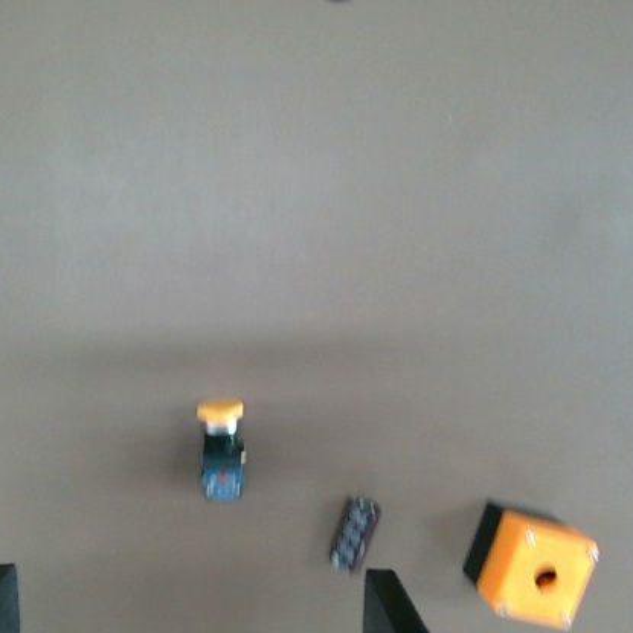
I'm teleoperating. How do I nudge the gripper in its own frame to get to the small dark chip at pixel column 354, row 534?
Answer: Right: 4.7 inches, then down: 5.0 inches, then forward: 13.5 inches
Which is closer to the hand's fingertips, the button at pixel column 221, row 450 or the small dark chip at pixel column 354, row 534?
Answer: The button
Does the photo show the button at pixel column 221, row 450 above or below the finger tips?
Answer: Above
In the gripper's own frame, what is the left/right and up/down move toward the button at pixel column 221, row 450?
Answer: Right: 0.1 inches, then down: 1.9 inches
